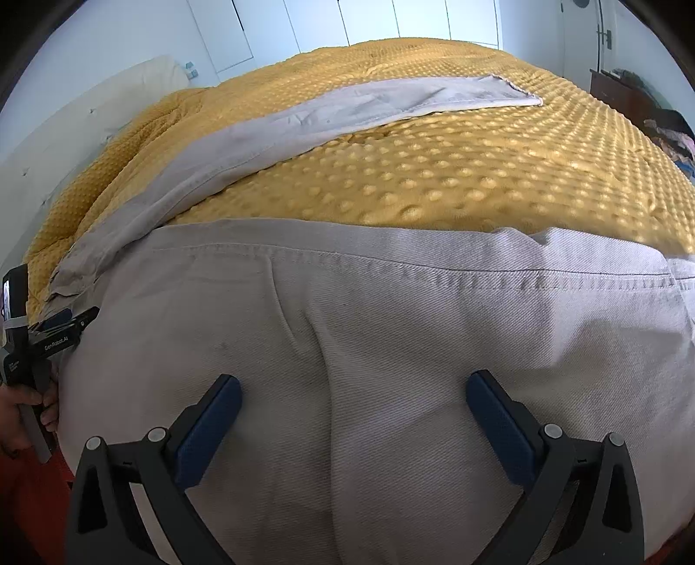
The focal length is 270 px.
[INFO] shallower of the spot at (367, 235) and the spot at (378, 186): spot at (367, 235)
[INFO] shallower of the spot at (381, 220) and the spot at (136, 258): spot at (381, 220)
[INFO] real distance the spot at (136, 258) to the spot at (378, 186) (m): 0.24
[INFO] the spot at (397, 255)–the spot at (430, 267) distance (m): 0.02
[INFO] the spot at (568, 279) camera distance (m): 0.10
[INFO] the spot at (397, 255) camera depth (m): 0.13
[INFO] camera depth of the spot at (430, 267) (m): 0.12
